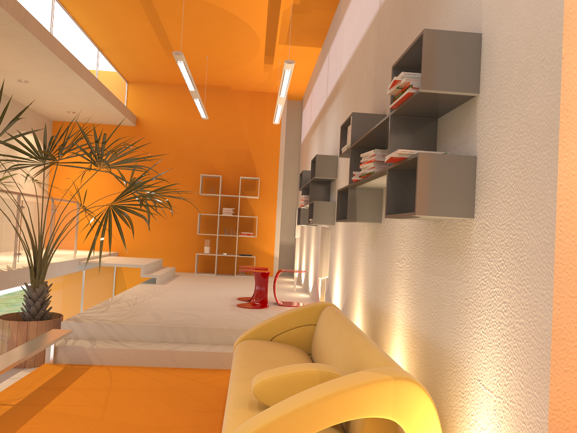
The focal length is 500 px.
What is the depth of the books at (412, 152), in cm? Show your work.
Opposite edges: (387, 155), (448, 153)
Actual span ~ 28.5 cm
Apparent span = sqrt((448 - 387)**2 + (155 - 153)**2) = 61 px
Depth = focal length * actual span / apparent span = 500 * 28.5 / 61 = 233.6 cm
